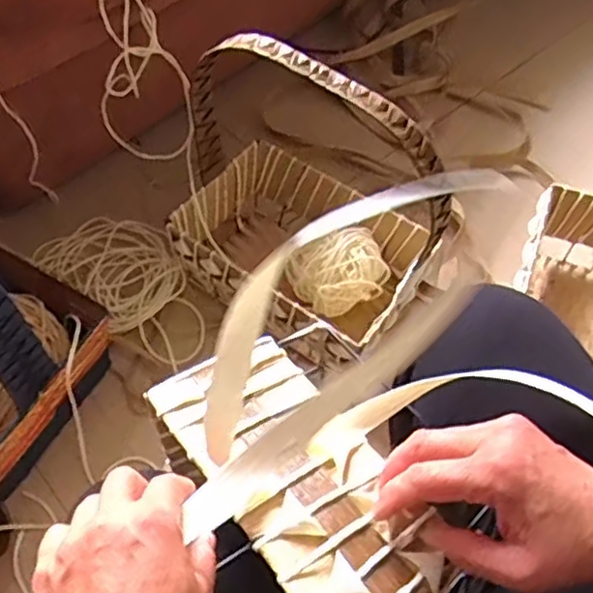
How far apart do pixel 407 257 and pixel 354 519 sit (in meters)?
0.678

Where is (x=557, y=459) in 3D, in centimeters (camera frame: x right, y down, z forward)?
(14.1, 8.8, 37.6)

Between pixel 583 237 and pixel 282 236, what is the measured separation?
50.0 centimetres

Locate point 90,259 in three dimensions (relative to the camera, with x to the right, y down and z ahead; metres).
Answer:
(-0.342, -0.061, 1.111)

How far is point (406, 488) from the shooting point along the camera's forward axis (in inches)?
14.76

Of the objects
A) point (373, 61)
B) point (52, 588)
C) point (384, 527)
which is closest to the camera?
point (52, 588)

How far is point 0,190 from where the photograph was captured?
102.0 centimetres

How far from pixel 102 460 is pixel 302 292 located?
0.380 metres

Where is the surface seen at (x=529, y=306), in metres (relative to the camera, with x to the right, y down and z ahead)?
(0.187, 0.007, 0.551)

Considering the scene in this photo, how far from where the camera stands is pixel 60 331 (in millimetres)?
920

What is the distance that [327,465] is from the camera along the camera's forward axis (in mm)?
438

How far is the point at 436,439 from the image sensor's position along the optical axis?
389 mm

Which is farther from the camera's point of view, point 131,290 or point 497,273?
point 497,273

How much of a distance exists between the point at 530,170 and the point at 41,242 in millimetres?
906

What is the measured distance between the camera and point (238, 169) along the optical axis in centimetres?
109.1

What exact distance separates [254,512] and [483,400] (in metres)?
0.178

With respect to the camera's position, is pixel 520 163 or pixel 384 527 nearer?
pixel 384 527

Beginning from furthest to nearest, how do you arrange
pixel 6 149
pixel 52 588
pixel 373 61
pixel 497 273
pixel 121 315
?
pixel 373 61
pixel 497 273
pixel 121 315
pixel 6 149
pixel 52 588

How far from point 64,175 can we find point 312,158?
472 mm

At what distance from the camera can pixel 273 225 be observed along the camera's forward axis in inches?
46.11

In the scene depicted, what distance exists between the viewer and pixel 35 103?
106.9 centimetres

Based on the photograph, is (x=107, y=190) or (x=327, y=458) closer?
(x=327, y=458)

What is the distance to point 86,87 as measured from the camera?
1.057m
